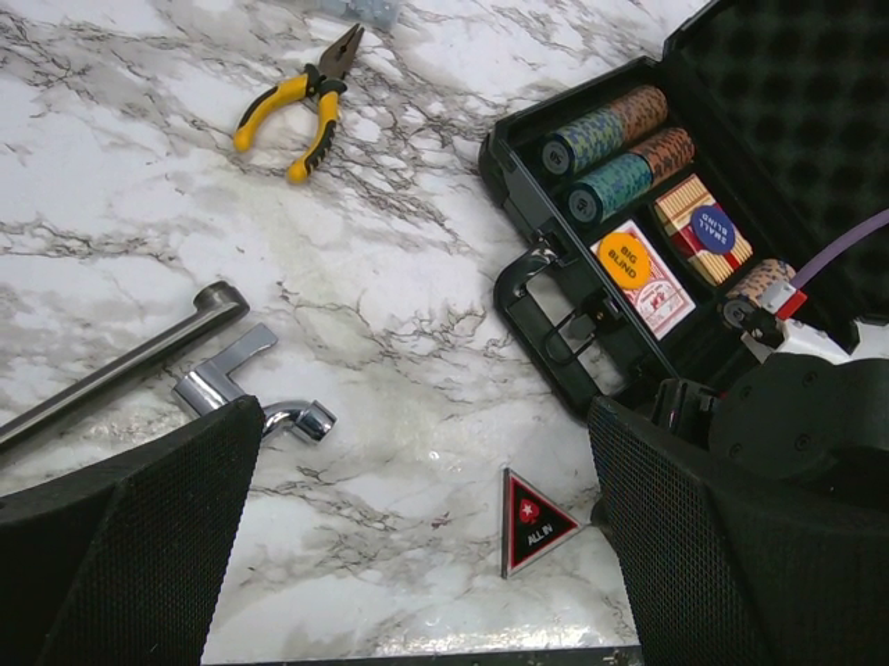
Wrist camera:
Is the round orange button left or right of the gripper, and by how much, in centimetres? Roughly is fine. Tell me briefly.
Roughly 15 centimeters right for the round orange button.
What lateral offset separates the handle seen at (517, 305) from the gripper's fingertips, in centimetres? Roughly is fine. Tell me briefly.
6 centimeters right, more or less.
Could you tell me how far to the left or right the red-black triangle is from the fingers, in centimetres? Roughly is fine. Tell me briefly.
7 centimeters right.
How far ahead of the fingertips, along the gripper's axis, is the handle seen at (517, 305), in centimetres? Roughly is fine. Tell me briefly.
19 centimeters or so.
